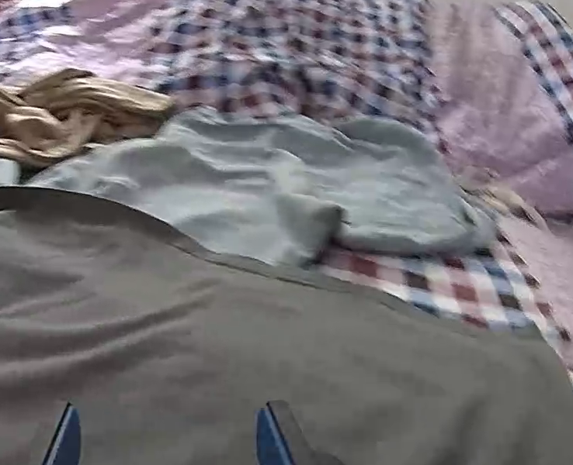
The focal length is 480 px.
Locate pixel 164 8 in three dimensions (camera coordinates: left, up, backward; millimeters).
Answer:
(220, 459, -869)

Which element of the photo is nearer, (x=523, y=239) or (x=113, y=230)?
(x=113, y=230)

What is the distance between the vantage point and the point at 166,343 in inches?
9.04

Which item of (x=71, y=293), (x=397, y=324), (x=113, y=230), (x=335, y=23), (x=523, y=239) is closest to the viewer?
(x=71, y=293)

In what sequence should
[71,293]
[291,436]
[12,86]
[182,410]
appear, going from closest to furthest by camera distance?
[291,436] < [182,410] < [71,293] < [12,86]

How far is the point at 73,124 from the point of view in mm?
563

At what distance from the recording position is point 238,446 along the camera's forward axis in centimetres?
17.5

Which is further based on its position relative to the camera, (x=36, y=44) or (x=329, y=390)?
(x=36, y=44)

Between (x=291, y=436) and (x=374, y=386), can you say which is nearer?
(x=291, y=436)

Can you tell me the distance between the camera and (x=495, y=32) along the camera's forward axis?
85.8 centimetres

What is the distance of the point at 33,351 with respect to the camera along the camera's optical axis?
207mm

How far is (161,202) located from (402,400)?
1.038ft

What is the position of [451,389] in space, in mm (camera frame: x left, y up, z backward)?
(-90, -77, -230)

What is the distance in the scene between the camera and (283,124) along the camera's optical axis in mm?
634

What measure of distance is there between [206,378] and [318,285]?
146mm

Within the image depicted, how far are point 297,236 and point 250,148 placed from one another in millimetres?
212

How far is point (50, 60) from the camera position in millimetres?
732

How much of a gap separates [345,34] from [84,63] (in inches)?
20.19

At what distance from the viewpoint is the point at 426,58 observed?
0.907 metres

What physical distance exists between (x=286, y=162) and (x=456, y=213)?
0.671ft

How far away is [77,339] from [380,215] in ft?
1.159

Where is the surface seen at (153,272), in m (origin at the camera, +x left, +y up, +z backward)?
(0.087, -0.026, -0.304)

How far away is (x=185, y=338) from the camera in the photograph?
0.783 ft
